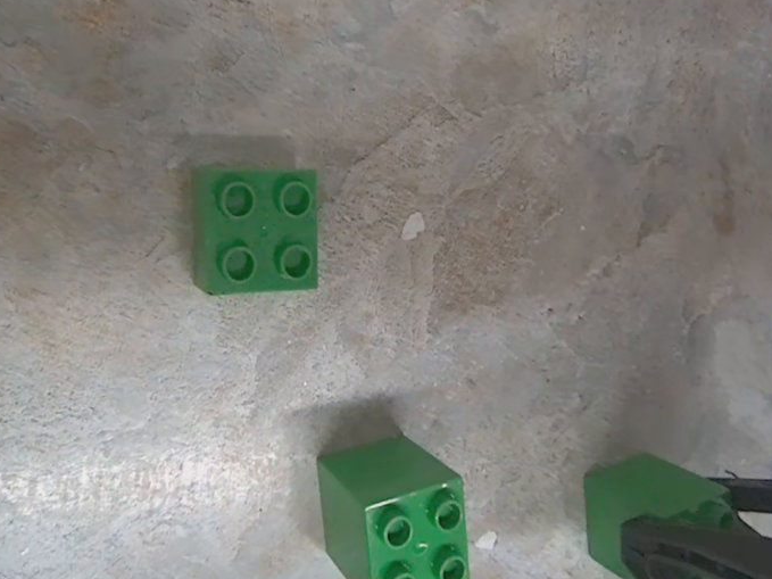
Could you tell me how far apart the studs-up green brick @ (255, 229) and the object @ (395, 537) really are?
Somewhere around 3.5 inches.
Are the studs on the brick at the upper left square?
No, they're round.
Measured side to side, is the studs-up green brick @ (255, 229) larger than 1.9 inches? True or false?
False
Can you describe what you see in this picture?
Three green toy bricks are on a mottled grey-brown surface, with black gripper fingers at the one in the lower right.
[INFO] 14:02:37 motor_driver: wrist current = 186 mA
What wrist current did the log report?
186 mA
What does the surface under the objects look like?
It is rough and mottled, with patches of grey and brown.
